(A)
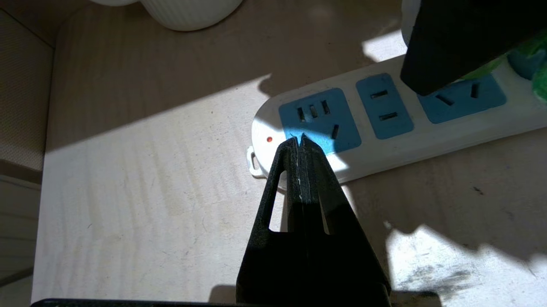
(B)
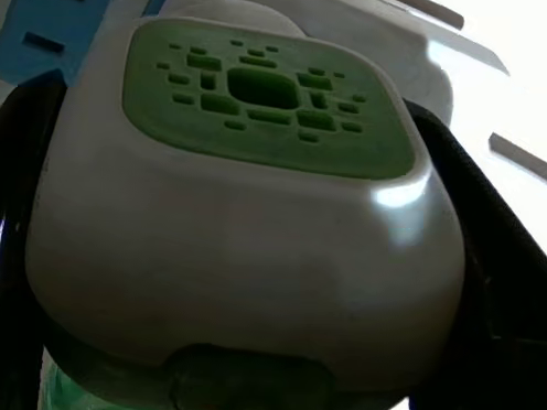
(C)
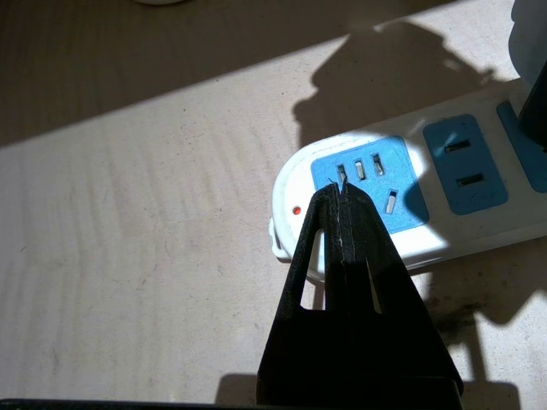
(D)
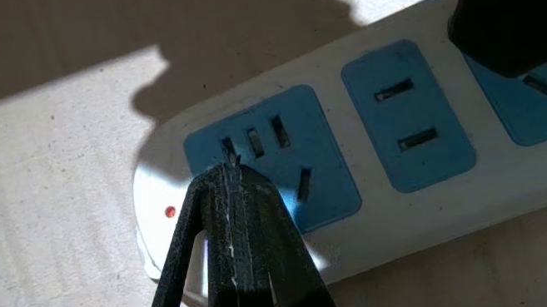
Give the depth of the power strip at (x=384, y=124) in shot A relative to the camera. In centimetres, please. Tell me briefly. The depth is 13.2 cm.
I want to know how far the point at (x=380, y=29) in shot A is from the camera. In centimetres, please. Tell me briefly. Maybe 19.1 cm.
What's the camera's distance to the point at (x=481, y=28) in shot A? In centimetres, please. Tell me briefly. Estimated at 6.1 cm.
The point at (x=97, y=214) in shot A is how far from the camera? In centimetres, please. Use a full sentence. The camera is 18.4 cm from the point at (x=97, y=214) in shot A.
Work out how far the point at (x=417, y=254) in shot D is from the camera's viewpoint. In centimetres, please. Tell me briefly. The depth is 15.6 cm.
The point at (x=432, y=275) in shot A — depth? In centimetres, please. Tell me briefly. Somewhere near 13.5 cm.
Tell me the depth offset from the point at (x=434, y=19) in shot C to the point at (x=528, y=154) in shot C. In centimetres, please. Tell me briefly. Something like -7.8 cm.
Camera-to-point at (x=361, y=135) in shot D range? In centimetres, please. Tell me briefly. It's 12.6 cm away.
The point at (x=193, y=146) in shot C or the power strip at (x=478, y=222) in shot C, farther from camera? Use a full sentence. The point at (x=193, y=146) in shot C is the farther one.
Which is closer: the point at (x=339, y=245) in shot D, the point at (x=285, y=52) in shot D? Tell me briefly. The point at (x=339, y=245) in shot D is closer.
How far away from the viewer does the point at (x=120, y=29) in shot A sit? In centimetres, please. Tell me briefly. Depth: 24.5 cm.
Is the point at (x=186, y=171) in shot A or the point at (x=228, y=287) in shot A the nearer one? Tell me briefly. Looks like the point at (x=228, y=287) in shot A.
